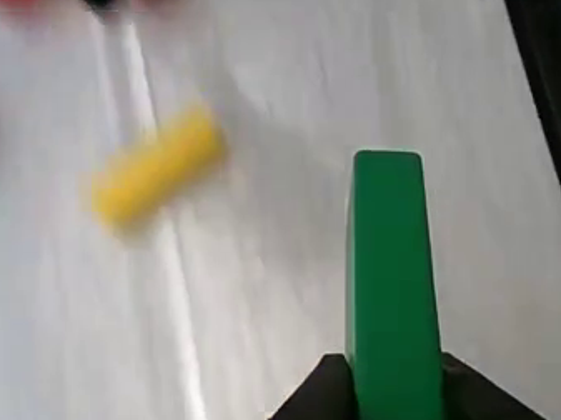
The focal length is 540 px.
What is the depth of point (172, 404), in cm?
27.4
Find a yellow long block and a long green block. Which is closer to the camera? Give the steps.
Yellow long block: pixel (155, 162), depth ≈ 27.9 cm
Long green block: pixel (388, 302), depth ≈ 9.2 cm
Depths: 9.2 < 27.9
Answer: long green block
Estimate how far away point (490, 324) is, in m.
0.256
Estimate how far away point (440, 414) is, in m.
0.082
